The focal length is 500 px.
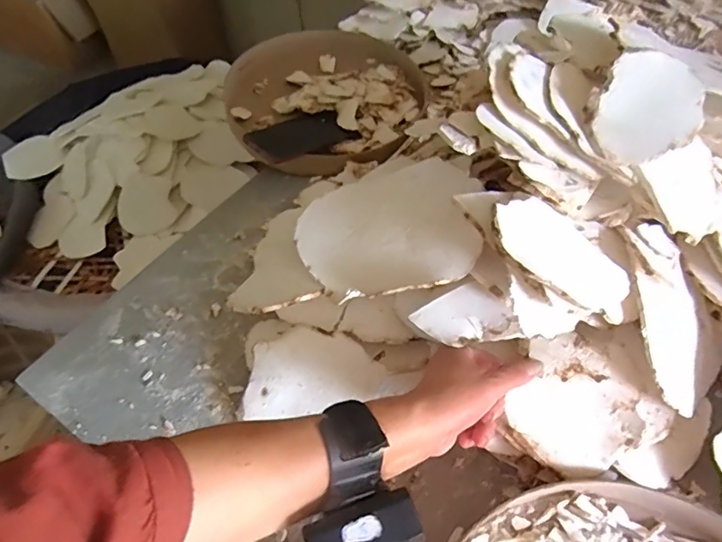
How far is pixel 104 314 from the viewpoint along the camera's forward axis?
0.582 m

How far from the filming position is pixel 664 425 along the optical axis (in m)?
0.424

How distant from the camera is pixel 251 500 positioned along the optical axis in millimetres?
295

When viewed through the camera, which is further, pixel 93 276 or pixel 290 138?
pixel 93 276

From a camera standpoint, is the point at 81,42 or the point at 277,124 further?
the point at 81,42

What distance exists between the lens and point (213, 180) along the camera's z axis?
1.081 metres

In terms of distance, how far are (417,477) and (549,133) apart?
31.5 cm

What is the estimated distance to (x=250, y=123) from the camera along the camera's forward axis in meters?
0.750

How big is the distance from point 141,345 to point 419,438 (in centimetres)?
35.4

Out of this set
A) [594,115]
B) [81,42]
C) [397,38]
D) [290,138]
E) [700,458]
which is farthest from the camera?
[81,42]

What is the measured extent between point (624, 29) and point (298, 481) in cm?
44.1

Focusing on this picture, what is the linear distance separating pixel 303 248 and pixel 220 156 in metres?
0.743

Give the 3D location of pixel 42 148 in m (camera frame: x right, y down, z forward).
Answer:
(-0.737, -0.283, 1.162)

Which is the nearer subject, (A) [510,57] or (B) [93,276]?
(A) [510,57]

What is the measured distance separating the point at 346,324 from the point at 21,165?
1039mm

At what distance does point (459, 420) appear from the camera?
356mm

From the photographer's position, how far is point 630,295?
403 millimetres

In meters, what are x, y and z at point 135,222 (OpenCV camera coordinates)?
(-0.464, -0.100, 1.036)

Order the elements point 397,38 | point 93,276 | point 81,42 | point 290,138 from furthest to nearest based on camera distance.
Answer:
point 81,42
point 93,276
point 397,38
point 290,138

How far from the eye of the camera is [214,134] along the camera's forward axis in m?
1.119

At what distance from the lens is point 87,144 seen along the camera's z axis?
109.9 centimetres

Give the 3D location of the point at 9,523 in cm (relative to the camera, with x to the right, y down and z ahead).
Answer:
(-14.5, 10.4, 20.8)

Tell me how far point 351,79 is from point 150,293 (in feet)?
1.417
